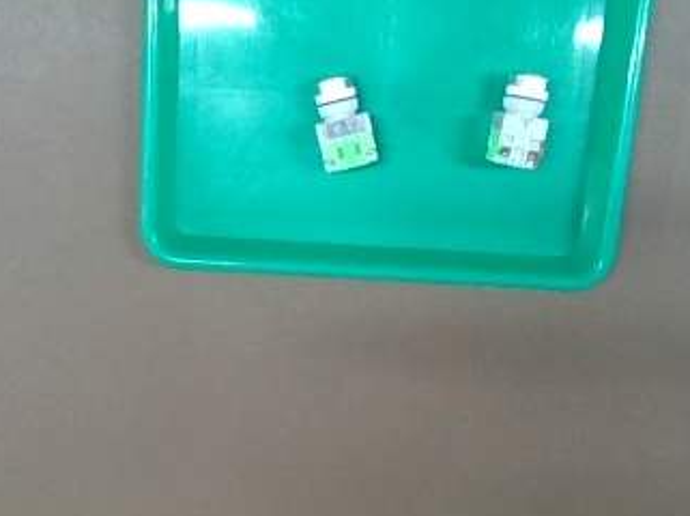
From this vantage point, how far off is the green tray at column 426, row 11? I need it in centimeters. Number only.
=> 58.8
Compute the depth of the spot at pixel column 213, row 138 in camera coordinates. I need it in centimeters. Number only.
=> 59.7
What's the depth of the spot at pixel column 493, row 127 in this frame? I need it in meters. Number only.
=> 0.595
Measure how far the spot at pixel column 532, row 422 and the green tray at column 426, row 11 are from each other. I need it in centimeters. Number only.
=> 31.7
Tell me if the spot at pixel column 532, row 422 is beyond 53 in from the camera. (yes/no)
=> No.
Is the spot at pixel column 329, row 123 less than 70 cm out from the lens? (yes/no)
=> Yes.
